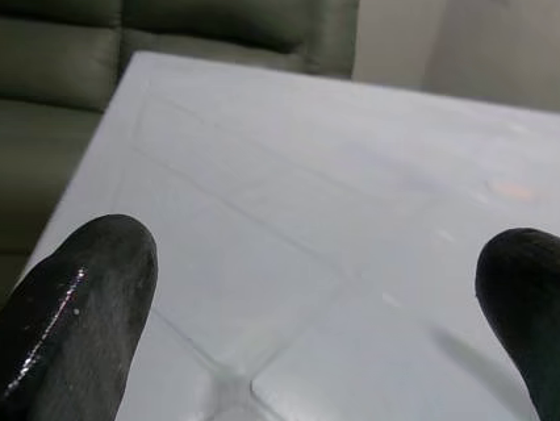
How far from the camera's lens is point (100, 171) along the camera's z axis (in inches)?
14.82

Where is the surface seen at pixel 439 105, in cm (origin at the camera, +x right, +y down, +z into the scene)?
(23.7, -15.4, 78.5)

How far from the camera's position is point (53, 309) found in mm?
67

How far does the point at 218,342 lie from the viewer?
234mm

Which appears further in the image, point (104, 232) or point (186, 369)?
point (186, 369)

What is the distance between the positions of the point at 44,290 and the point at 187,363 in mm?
157

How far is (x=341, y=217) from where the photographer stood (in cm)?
38.0

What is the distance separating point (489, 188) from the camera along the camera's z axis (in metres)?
0.50

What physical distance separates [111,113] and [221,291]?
0.952 feet

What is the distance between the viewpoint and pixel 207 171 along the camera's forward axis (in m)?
0.41

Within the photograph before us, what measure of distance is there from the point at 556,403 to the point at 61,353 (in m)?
0.07

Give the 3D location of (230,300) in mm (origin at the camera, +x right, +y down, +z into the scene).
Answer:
(-24, 44, 264)

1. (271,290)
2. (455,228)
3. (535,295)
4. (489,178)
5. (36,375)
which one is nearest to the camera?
(36,375)

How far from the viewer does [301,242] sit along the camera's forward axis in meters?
0.33

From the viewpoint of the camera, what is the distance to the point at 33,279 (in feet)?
0.24

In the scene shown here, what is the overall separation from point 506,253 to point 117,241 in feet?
0.22

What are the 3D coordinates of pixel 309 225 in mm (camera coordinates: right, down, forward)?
(21, 10, 359)

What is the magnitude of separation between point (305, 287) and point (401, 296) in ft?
0.18

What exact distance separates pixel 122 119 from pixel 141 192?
16.0 centimetres

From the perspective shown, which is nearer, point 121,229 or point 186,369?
point 121,229

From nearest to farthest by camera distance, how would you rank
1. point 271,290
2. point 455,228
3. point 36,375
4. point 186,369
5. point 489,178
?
1. point 36,375
2. point 186,369
3. point 271,290
4. point 455,228
5. point 489,178

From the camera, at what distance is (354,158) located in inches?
20.01

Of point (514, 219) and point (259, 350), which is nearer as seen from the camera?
point (259, 350)
